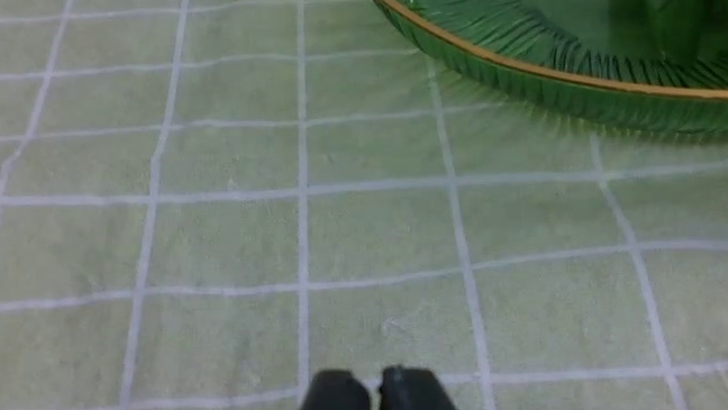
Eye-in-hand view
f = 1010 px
<question>So which is further, the point at (348, 10) or the point at (680, 397)?</question>
<answer>point at (348, 10)</answer>
<question>Camera-to-point at (39, 181) range? (in cm) Number only.</question>
<answer>33.4</answer>
<question>Estimate depth: the point at (280, 242). (in cm) Number only.</question>
<answer>31.0</answer>
<question>Between the point at (348, 10) and the point at (710, 94), what's the distance? (in cm) Number only.</question>
<answer>16.3</answer>
<question>What's the camera's distance to the point at (394, 112)? (in cm) Number only.</question>
<answer>35.4</answer>
<question>Straight-line distance, the point at (394, 112) to the point at (240, 176)? (in cm) Number only.</question>
<answer>6.0</answer>
